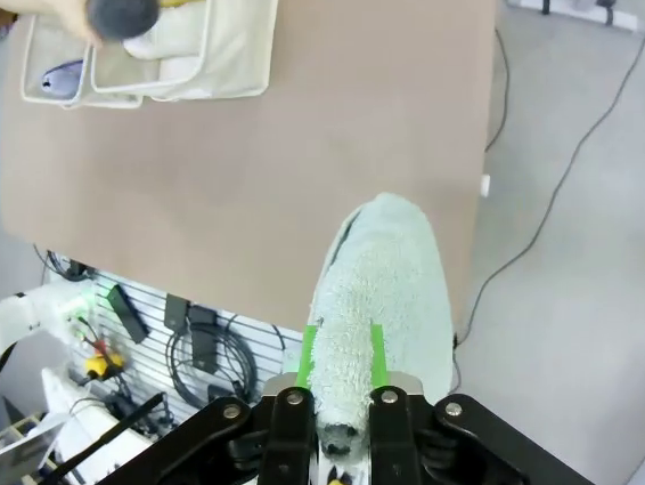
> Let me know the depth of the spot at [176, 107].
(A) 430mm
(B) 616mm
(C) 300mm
(B) 616mm
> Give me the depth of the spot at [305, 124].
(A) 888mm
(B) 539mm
(B) 539mm
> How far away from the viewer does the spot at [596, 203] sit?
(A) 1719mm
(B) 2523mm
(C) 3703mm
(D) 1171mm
(D) 1171mm
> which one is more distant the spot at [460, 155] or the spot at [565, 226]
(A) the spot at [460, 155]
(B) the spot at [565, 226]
(B) the spot at [565, 226]
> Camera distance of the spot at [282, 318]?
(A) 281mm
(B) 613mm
(B) 613mm
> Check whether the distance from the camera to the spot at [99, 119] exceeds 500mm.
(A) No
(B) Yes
(B) Yes
